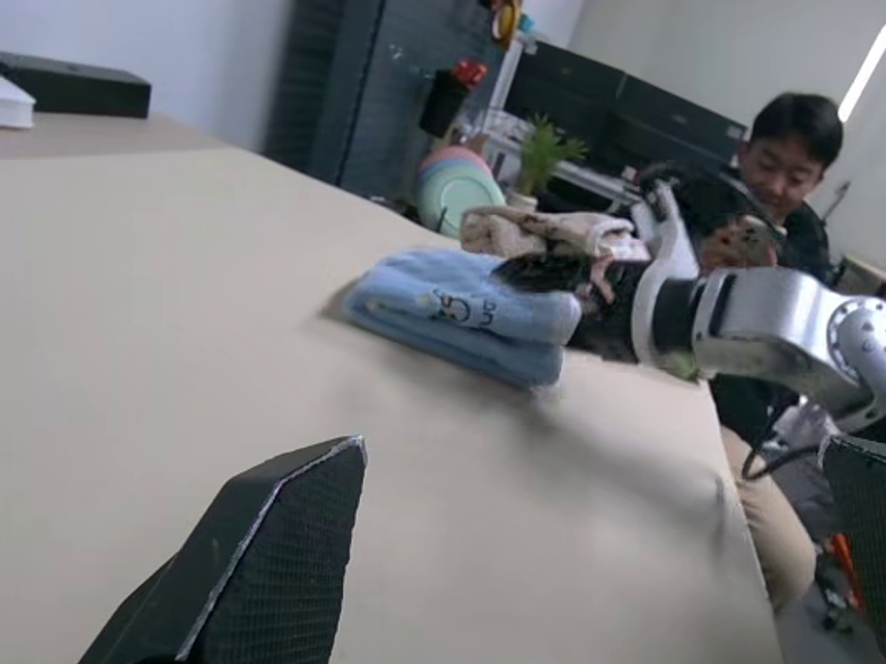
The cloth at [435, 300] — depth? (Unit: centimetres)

Around 46.2 cm.

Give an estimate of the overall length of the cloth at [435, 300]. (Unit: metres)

I'd guess 0.154 m.

